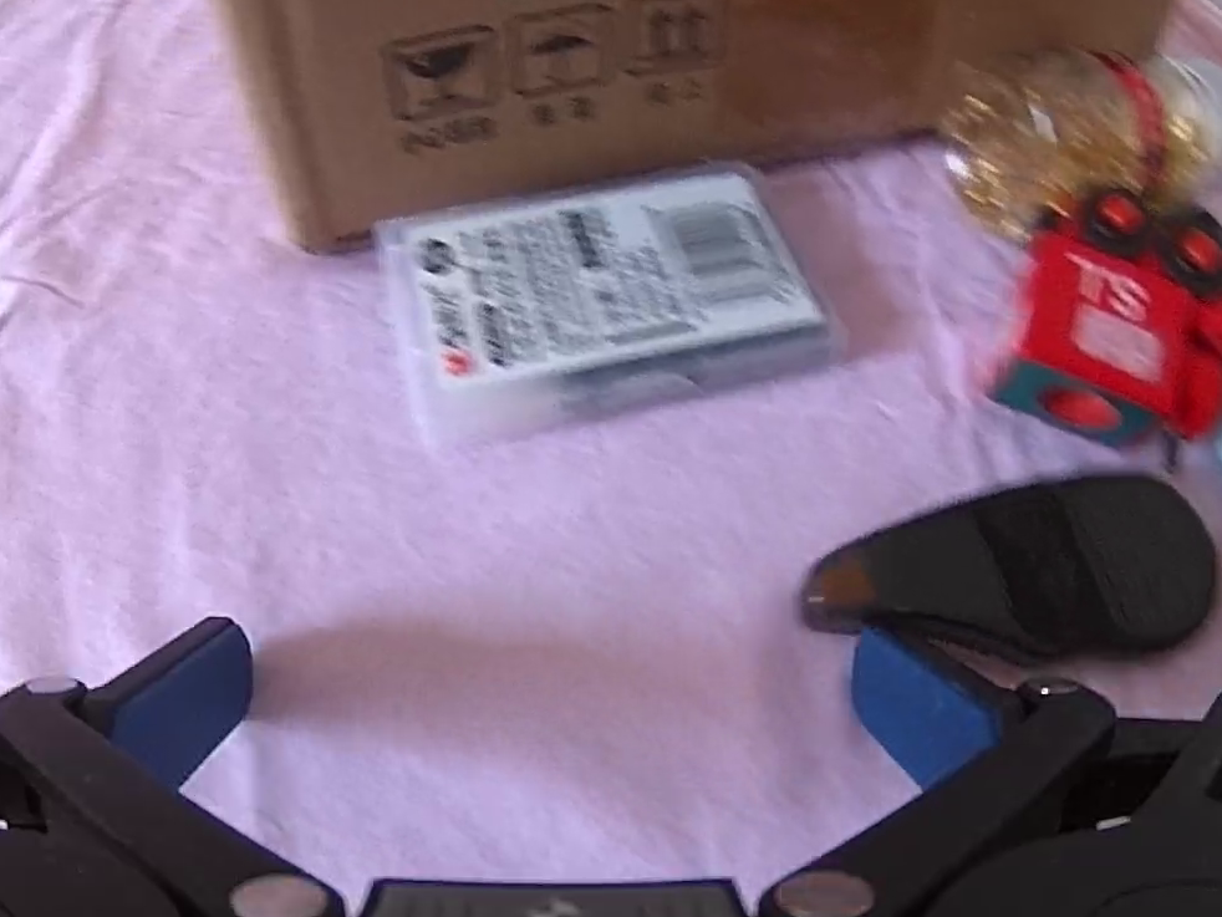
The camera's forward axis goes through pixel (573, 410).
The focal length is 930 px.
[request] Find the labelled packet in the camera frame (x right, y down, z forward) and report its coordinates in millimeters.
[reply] 5, -20, 184
